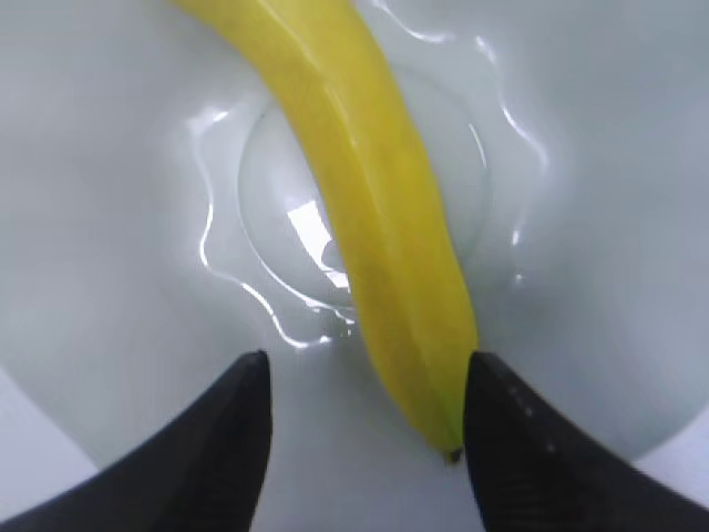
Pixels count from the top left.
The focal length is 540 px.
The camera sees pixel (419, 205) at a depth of 15.7 cm.
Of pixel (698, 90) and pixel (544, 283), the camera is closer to pixel (698, 90).
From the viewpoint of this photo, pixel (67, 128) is 16.0 cm away.
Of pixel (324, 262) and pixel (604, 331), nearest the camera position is pixel (604, 331).
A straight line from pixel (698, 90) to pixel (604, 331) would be 7.1 cm long.
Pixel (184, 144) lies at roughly 19.1 cm from the camera.
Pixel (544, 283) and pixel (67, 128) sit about 15.6 cm from each other.
